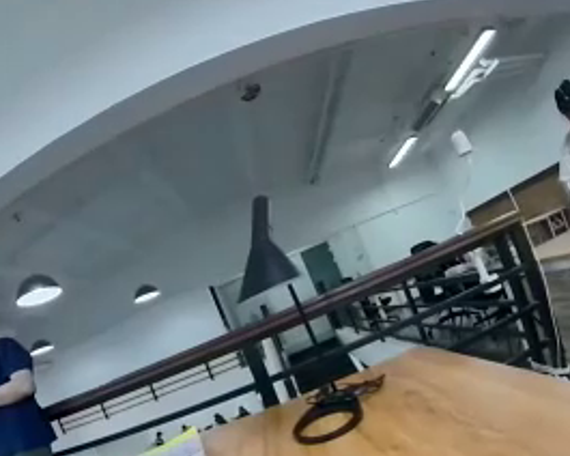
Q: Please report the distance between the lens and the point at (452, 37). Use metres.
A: 4.164 m
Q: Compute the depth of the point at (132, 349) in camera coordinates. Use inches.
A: 222.4 in
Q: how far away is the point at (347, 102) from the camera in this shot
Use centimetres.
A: 494.4 cm
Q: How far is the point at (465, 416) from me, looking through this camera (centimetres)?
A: 40.5 cm
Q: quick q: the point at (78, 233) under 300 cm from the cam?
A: no
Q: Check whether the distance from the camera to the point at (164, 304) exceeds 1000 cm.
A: no
